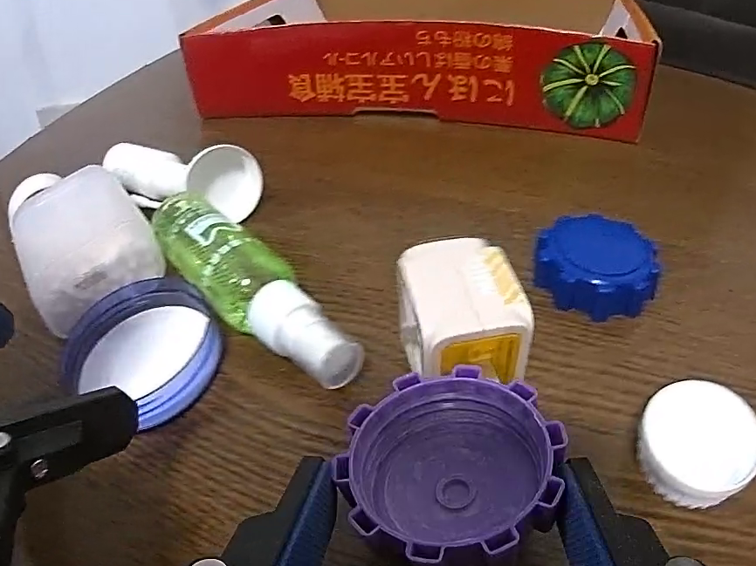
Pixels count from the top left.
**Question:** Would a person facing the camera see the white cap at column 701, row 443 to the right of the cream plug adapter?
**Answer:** no

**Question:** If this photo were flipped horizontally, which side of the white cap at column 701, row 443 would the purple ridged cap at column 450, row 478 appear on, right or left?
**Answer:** right

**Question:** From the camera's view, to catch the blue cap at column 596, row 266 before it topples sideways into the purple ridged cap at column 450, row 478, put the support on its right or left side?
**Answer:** left

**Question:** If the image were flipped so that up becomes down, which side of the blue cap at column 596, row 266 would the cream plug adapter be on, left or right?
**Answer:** left

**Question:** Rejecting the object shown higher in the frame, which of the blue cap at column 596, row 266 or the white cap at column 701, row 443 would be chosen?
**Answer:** the white cap

